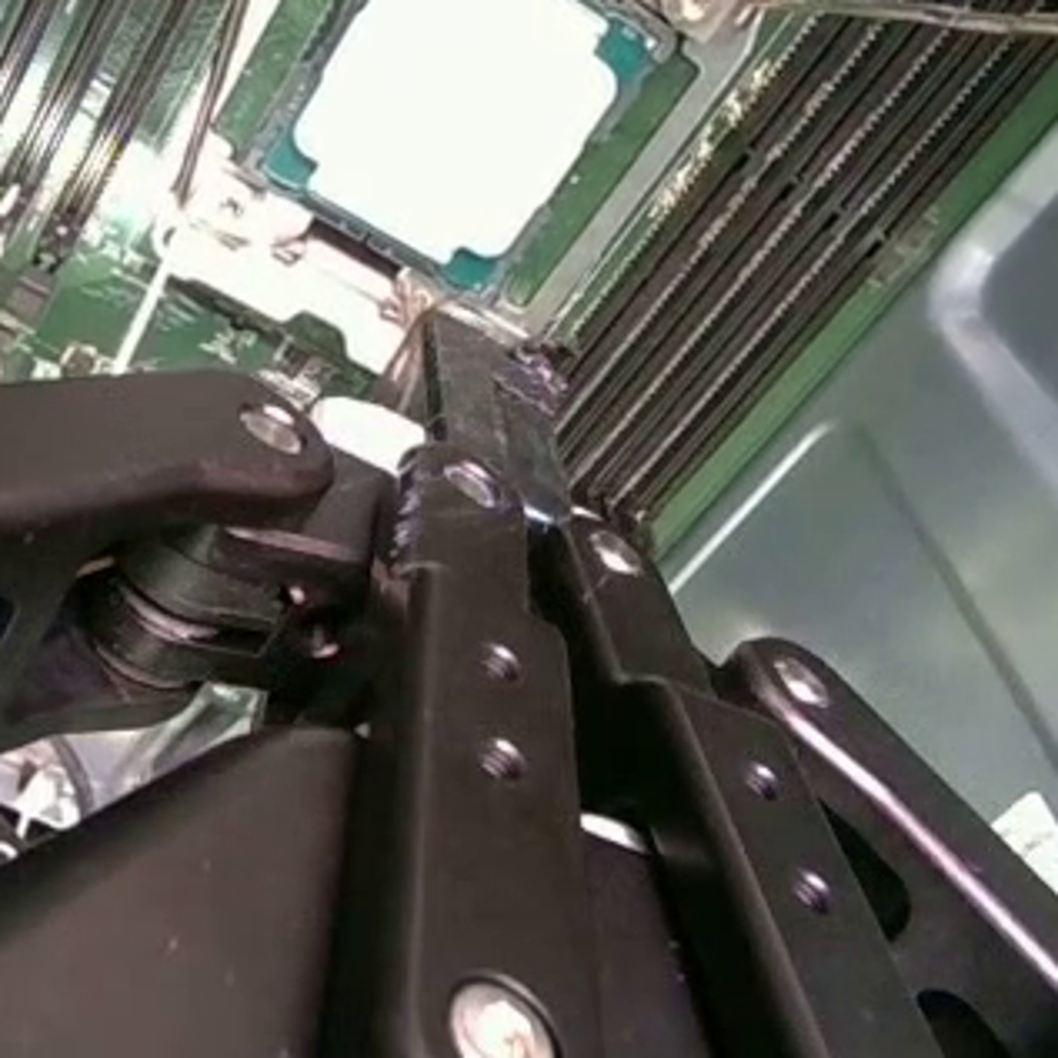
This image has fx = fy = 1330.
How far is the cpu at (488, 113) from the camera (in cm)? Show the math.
Actual span ~ 4.4 cm
Endpoints: (345, 29), (573, 163)
Span in the image = sqrt((573 - 345)**2 + (163 - 29)**2) = 264 px
Distance = focal length * actual span / span in the image = 1330 * 4.4 / 264 = 22.2 cm
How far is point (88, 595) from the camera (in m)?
0.108
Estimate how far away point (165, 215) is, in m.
0.234
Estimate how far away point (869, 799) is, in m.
0.106
